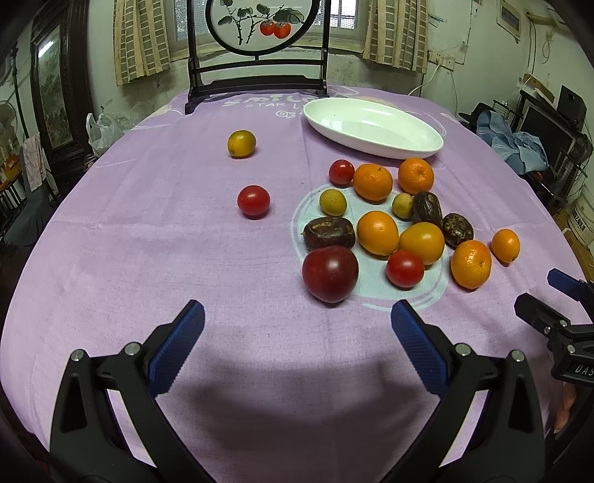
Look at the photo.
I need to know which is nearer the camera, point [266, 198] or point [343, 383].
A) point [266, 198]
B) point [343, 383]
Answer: B
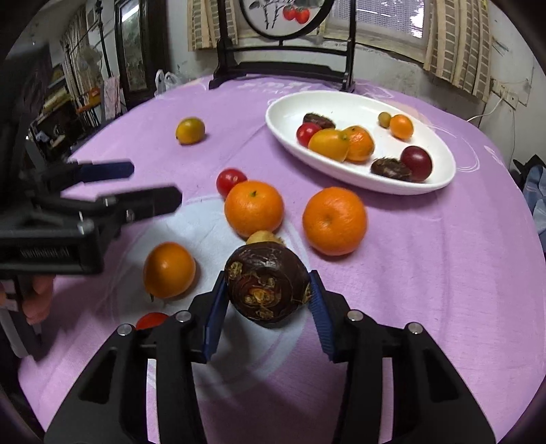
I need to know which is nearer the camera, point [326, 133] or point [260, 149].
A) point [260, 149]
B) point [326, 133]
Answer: B
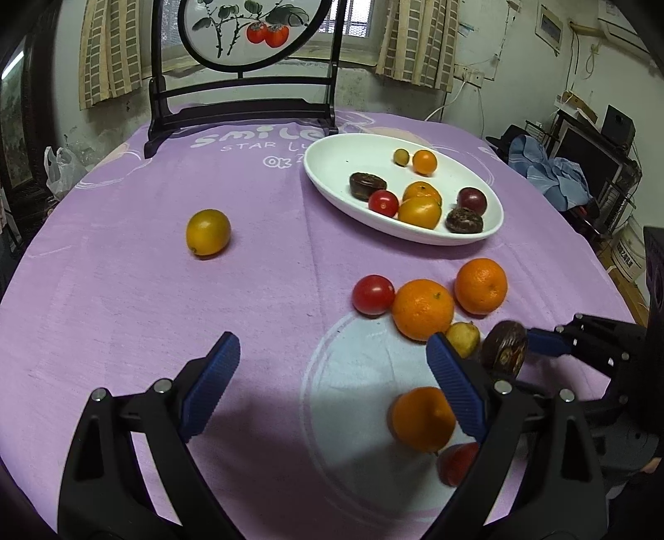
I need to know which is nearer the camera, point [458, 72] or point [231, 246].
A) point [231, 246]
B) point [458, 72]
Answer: A
